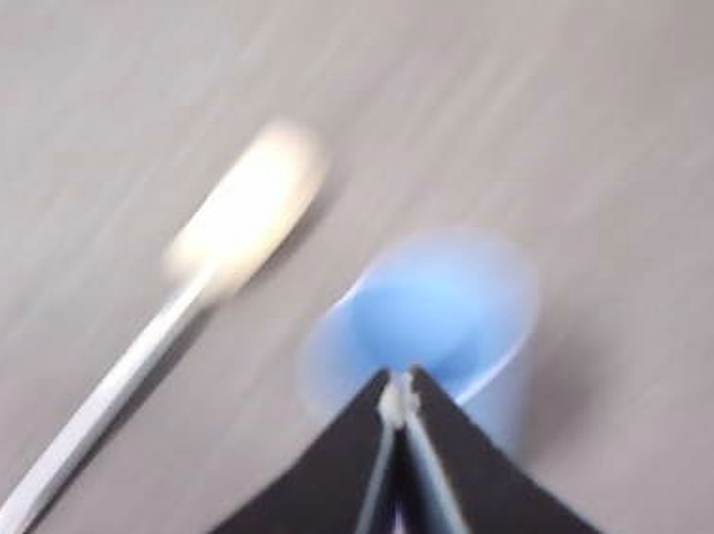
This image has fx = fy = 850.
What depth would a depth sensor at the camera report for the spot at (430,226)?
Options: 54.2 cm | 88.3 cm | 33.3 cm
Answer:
54.2 cm
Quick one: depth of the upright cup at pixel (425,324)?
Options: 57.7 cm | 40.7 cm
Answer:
40.7 cm
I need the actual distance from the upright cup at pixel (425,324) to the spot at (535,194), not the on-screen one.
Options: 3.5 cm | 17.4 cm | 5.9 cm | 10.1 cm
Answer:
17.4 cm
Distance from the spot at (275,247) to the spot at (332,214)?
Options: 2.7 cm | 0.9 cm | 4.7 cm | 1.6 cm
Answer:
4.7 cm
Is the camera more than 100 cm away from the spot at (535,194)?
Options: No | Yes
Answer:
No
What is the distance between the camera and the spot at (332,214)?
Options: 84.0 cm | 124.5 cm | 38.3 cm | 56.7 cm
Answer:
56.7 cm
